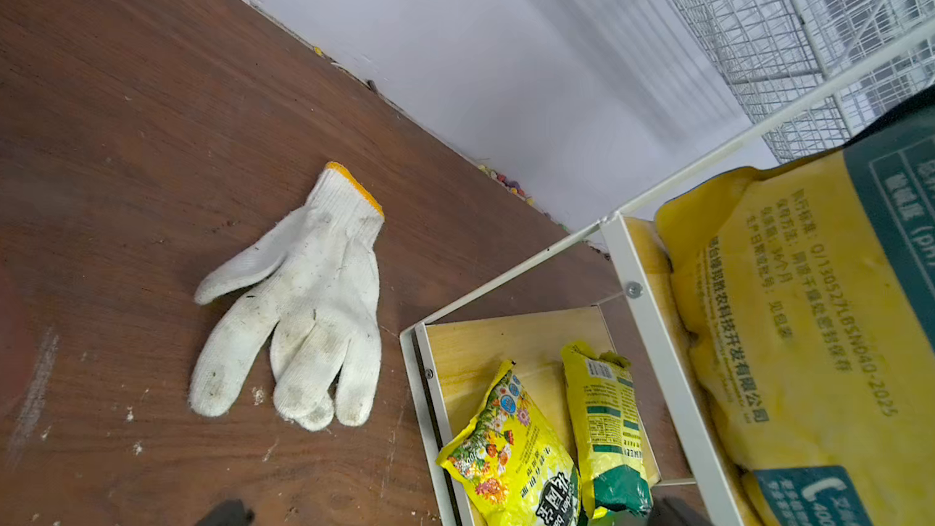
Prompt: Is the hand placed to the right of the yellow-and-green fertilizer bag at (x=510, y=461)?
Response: No

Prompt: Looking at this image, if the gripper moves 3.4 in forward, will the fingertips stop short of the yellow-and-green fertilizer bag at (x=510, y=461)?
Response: Yes

